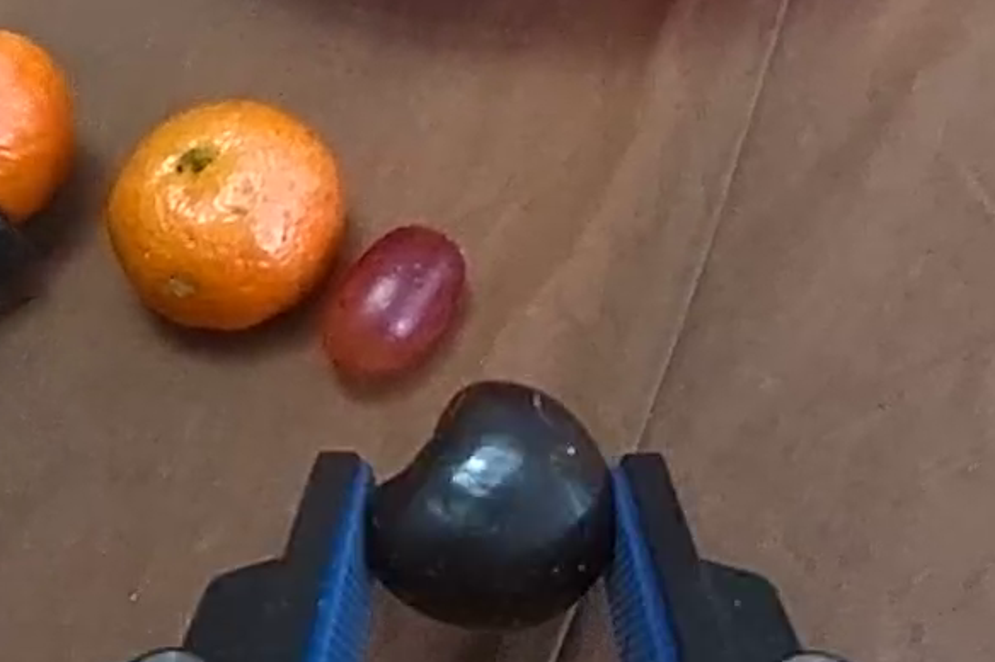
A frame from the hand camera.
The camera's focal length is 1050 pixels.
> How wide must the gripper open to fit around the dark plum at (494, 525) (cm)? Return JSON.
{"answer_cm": 2.7}
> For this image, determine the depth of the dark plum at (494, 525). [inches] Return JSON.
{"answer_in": 4.1}
